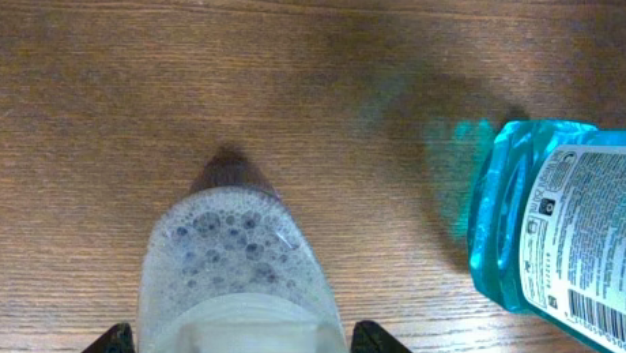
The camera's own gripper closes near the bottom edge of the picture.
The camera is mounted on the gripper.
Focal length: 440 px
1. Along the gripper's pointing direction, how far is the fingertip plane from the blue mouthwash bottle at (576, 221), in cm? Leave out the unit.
4.8
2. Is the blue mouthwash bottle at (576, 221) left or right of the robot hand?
right
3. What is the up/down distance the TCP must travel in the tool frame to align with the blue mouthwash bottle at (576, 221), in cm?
up by 0.3
